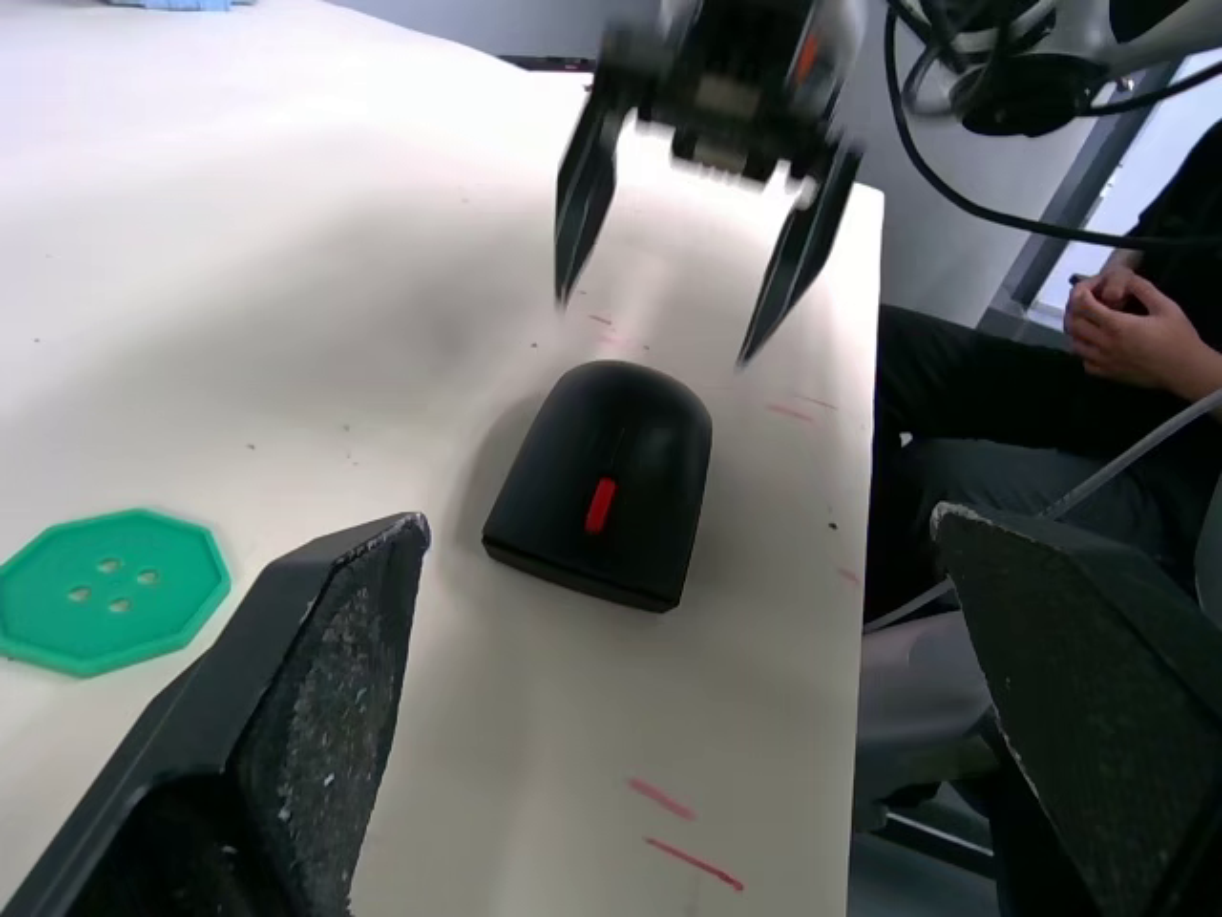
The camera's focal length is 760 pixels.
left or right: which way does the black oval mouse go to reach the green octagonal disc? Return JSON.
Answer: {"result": "left"}
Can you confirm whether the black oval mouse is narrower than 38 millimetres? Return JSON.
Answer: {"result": false}
